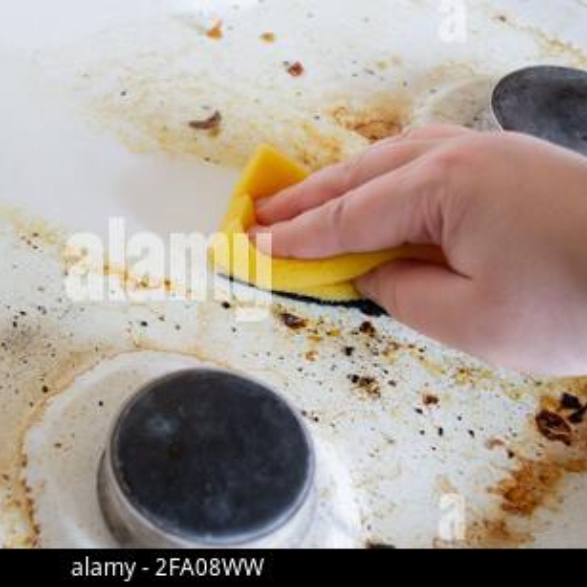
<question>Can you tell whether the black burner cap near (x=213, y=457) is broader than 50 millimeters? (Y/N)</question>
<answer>Y.</answer>
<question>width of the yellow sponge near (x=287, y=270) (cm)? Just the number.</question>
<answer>6.3</answer>
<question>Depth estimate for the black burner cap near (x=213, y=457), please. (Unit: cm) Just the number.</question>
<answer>43.9</answer>
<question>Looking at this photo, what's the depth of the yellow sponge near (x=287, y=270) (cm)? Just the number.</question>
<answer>52.1</answer>
